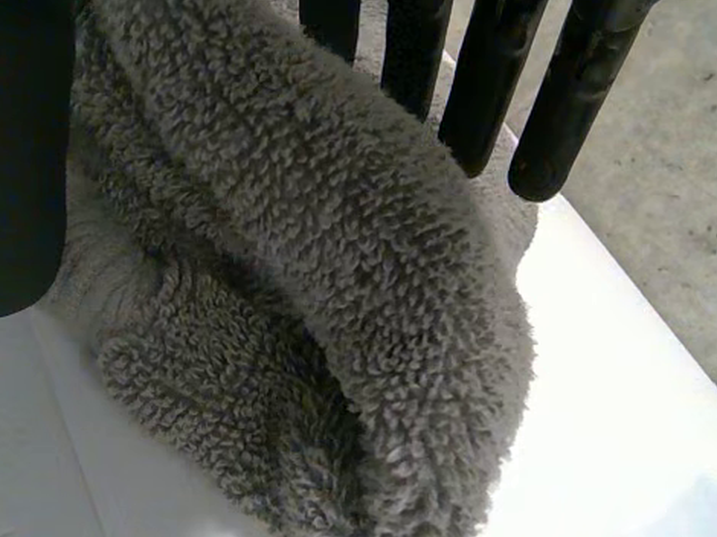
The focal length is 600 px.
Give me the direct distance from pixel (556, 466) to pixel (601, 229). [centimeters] Straight line: 40.6 centimeters.
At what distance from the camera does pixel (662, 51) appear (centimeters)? It's 54.4 centimeters away.
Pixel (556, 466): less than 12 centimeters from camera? No.
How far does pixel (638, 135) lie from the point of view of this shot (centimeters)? It's roughly 55.6 centimeters from the lens.
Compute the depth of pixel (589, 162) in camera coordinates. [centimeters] Estimated at 58.0 centimeters.
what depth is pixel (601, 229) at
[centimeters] That's 57.4 centimeters.
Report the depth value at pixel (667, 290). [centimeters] Looks like 54.5 centimeters.
